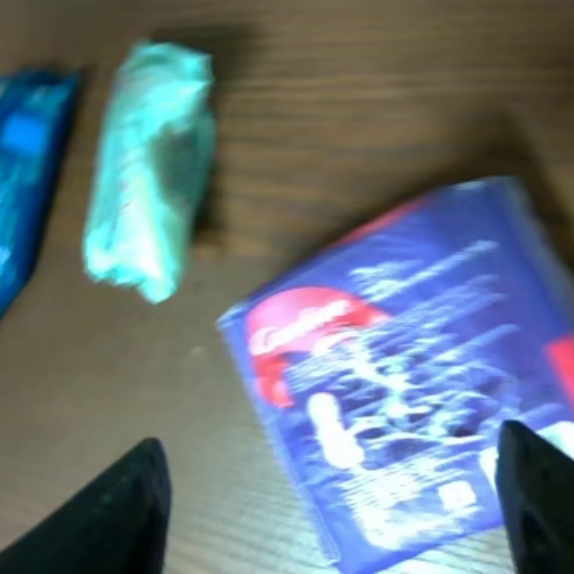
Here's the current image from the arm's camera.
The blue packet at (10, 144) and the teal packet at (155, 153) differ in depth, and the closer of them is the teal packet.
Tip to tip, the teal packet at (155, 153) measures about eleven centimetres.
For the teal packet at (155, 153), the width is five centimetres.
